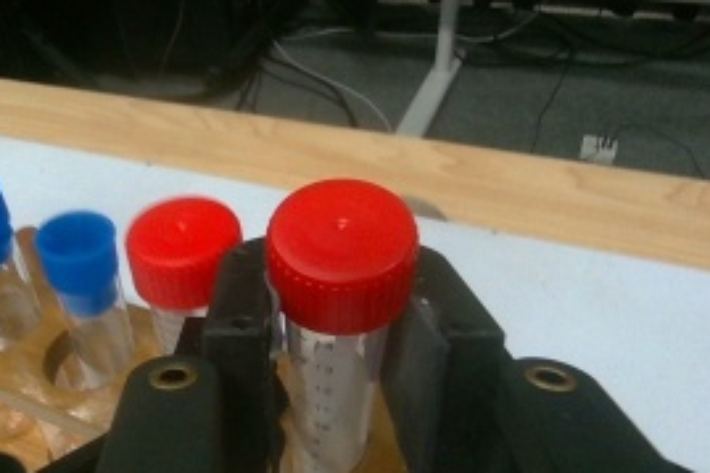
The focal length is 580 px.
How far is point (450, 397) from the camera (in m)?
0.074
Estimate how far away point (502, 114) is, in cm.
147.2
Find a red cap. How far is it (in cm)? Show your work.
Pixel: (344, 236)
Endpoints: (267, 257), (415, 257)
Size in pixels = 415 - 267 = 148 px
Real size ≈ 1.9 cm
Depth = focal length · real size / size in pixels = 580 · 1.9 / 148 = 7.4 cm
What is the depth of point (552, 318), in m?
0.240
